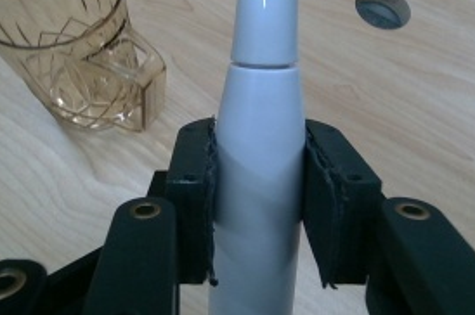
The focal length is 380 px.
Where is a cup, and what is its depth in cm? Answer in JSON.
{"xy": [45, 0], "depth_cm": 24.0}
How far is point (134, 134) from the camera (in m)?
0.270
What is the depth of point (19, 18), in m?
0.233
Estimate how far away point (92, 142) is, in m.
0.266
